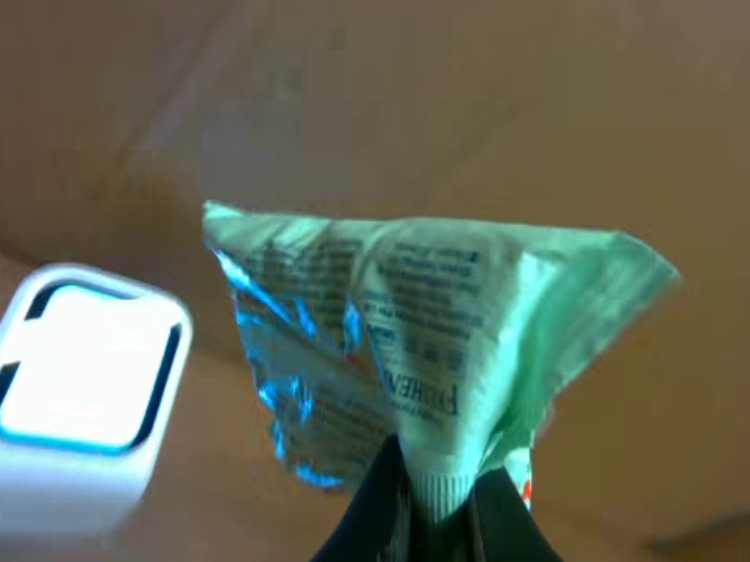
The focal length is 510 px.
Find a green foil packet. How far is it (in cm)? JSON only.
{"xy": [419, 337], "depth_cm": 7.9}
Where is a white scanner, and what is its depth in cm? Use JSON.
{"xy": [80, 389], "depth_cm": 25.1}
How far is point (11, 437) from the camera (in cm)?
22.9
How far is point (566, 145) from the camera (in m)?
0.310
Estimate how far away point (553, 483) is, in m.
0.598
